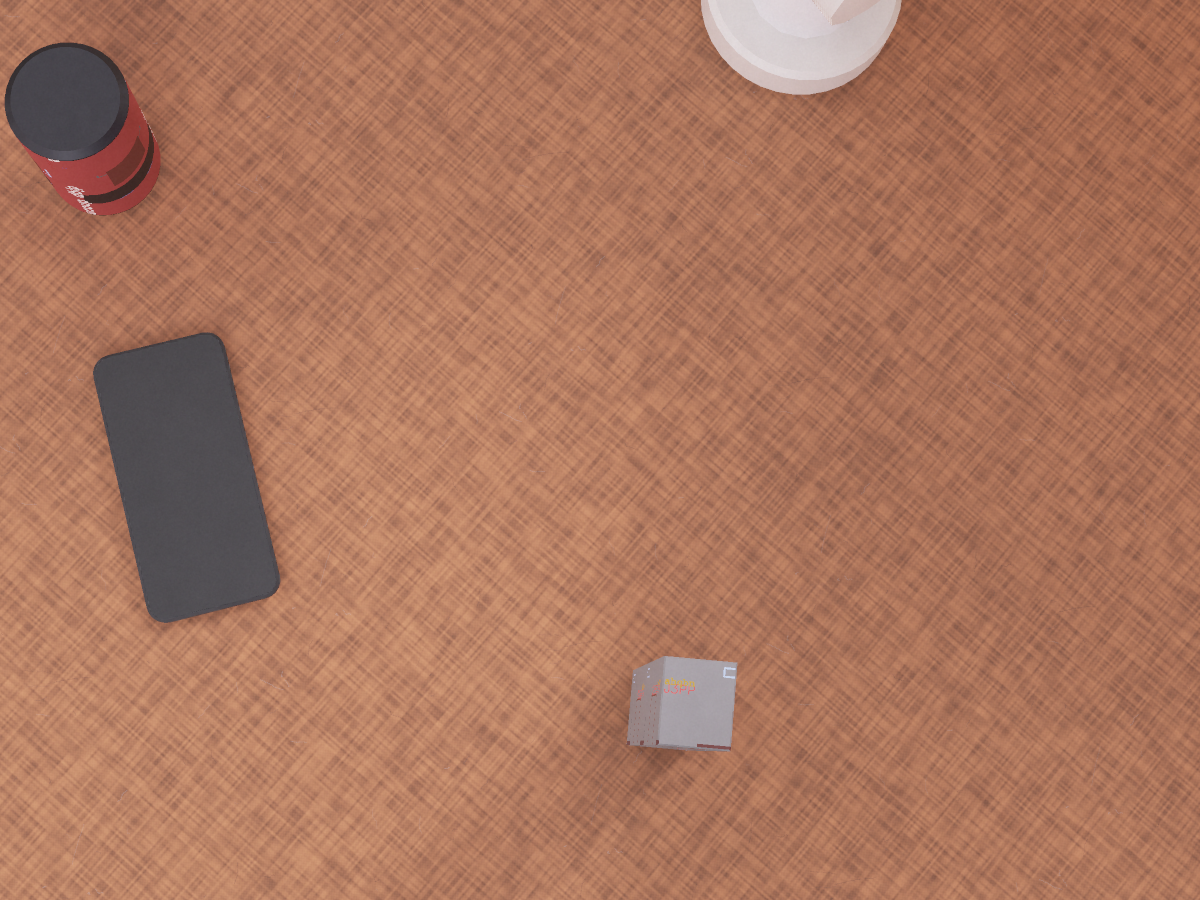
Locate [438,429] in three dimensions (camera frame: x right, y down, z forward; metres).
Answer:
(-0.095, -0.012, 1.198)

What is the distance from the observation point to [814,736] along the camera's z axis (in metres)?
1.186

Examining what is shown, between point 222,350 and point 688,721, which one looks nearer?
point 688,721

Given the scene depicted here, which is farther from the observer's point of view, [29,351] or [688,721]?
[29,351]

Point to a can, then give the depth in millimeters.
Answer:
(83,128), 1086 millimeters

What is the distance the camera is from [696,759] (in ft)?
3.870

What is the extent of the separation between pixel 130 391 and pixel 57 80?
0.189 m

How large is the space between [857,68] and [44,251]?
49.6 centimetres

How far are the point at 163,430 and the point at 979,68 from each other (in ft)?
1.777

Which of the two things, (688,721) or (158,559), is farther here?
(158,559)

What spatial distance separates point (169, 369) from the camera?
118.5 centimetres

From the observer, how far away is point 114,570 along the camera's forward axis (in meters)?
1.174

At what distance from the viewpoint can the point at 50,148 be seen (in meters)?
1.083

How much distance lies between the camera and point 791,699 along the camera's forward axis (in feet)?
3.898

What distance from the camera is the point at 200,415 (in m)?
1.182

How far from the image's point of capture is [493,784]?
117.0cm

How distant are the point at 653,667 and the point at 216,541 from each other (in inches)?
11.21

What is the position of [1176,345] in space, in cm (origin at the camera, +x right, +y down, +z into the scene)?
(35.1, -6.4, 123.4)
